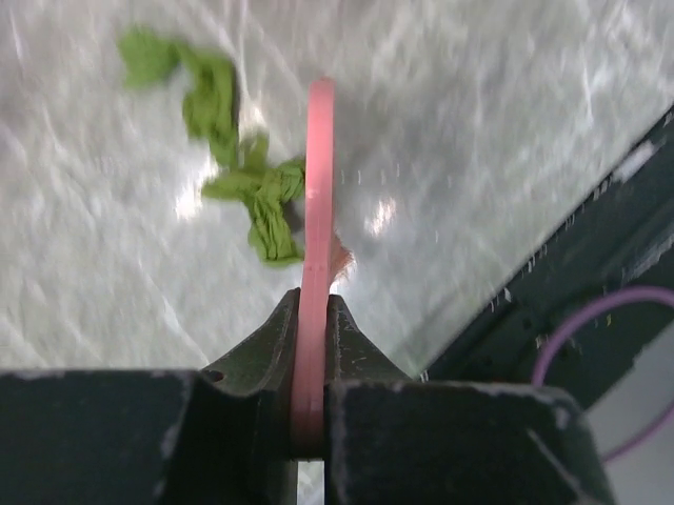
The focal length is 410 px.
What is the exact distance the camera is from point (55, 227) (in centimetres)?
27.1

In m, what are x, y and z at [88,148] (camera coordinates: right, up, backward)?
(-0.156, 0.067, -0.258)

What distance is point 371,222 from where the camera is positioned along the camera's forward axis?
278 millimetres

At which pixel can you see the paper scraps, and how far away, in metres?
(226, 158), 0.260 metres

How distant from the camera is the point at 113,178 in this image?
26.3 cm

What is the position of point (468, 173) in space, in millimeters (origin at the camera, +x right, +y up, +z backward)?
(87, 54, -271)

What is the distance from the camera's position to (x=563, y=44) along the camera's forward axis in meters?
0.25

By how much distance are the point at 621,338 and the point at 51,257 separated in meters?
0.41

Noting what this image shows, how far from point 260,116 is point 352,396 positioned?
9.72 inches

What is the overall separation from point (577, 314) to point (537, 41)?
7.32 inches

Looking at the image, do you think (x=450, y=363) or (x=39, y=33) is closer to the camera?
(x=39, y=33)

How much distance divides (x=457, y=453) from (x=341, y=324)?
7.8 centimetres

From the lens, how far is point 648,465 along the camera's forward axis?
345 millimetres

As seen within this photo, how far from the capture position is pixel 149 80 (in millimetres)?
247

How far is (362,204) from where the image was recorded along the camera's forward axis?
0.900 feet

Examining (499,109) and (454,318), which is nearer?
(499,109)

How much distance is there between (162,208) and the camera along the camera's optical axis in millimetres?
270

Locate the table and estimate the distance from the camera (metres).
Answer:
(442, 105), 0.258 metres
